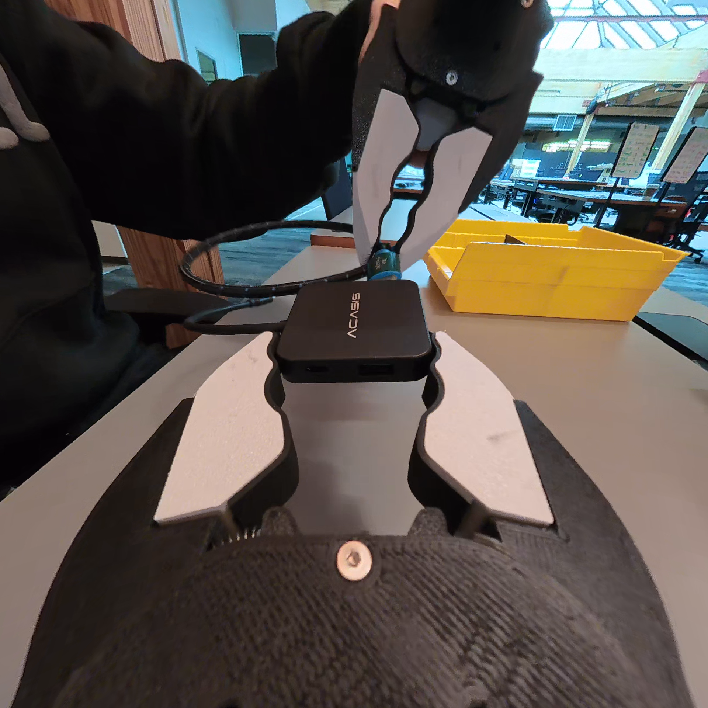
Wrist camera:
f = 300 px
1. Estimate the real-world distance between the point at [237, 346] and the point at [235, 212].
6.0 inches.
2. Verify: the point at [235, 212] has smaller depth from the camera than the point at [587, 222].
Yes.
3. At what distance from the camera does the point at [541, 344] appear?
14.5 inches.
